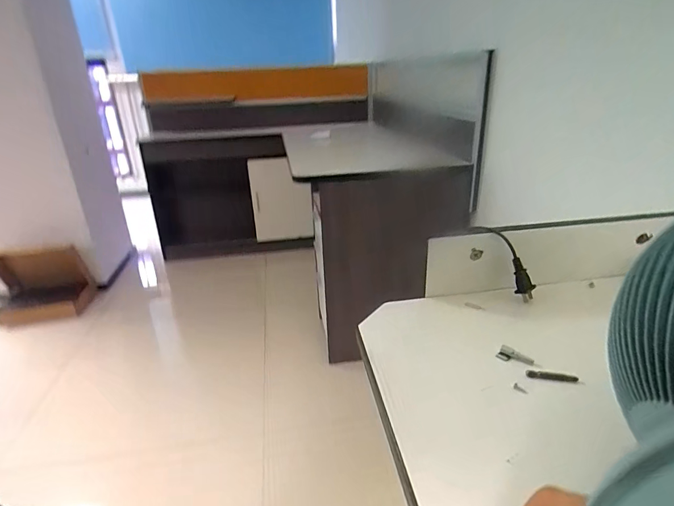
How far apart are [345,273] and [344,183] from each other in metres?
0.47

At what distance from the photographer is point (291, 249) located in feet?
7.38

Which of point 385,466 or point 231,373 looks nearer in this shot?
point 385,466

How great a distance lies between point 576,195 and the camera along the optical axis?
1548 mm

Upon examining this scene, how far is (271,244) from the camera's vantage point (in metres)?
2.29

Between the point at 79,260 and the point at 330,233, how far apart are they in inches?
46.02

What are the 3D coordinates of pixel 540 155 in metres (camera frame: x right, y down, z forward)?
(0.742, -0.355, 1.464)

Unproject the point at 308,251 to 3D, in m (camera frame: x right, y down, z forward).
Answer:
(-0.158, -0.011, 2.210)

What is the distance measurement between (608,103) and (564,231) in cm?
105.7

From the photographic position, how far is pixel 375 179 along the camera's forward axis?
1296mm

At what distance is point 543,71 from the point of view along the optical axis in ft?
3.97

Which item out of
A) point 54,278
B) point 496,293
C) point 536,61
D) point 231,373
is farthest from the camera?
point 231,373

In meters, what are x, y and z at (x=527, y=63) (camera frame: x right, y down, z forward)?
(0.557, -0.552, 1.174)

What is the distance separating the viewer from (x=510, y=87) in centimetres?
123.3

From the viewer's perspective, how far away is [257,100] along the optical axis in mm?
2009

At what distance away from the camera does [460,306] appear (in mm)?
552

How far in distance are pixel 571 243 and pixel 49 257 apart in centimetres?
198.0

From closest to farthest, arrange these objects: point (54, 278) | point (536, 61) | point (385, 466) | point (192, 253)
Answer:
point (536, 61)
point (385, 466)
point (54, 278)
point (192, 253)

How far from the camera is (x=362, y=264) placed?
1.62 metres

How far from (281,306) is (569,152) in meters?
1.37

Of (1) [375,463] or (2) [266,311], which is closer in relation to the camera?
(1) [375,463]

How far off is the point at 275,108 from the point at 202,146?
430 mm

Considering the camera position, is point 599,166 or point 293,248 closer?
point 599,166
